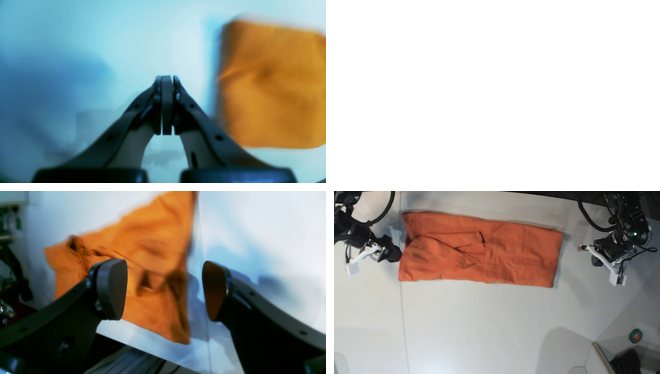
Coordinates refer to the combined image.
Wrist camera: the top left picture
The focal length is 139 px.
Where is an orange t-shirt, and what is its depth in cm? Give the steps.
Location: (270, 86)
Endpoints: (271, 147), (272, 25)
Size in pixels = √((272 - 271)² + (147 - 25)²) = 122 px
True size ≈ 15.7 cm
Distance = focal length · true size / size in pixels = 139 · 15.7 / 122 = 17.9 cm
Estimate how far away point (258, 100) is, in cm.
18.2
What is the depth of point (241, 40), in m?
0.17
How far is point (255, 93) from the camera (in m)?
0.18
